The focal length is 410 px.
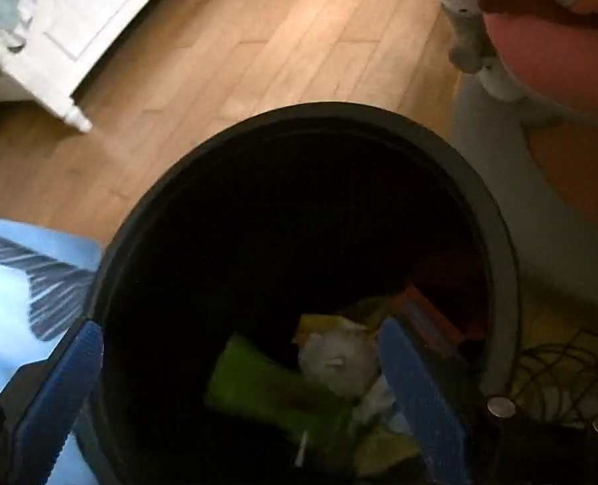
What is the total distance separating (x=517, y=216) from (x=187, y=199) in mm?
413

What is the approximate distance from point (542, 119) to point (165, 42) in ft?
4.735

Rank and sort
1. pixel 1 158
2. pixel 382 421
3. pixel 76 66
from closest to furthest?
1. pixel 382 421
2. pixel 76 66
3. pixel 1 158

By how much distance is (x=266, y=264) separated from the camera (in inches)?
15.33

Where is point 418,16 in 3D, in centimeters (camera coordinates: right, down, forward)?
(32.5, -56.2, 90.4)

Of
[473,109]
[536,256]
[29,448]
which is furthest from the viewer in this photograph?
[473,109]

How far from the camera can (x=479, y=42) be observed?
0.445 meters

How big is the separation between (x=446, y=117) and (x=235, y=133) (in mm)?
598

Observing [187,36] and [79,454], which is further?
[187,36]

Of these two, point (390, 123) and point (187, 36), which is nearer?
point (390, 123)

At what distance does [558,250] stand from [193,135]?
3.067ft

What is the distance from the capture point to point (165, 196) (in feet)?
0.983

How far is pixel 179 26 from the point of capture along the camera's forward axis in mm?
1464

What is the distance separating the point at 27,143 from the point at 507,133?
206.7cm

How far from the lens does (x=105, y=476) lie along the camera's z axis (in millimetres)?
189

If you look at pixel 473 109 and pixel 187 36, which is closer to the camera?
pixel 473 109

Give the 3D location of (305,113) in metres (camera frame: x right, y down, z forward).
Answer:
(0.006, -0.084, 0.260)

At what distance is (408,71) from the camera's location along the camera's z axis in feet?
2.765

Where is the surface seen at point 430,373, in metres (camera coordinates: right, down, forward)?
(0.032, 0.031, 0.092)

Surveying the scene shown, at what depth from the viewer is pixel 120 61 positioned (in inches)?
62.34

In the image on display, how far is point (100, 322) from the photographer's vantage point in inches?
10.44

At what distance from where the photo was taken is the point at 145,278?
305 mm

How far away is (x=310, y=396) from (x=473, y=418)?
0.333 meters
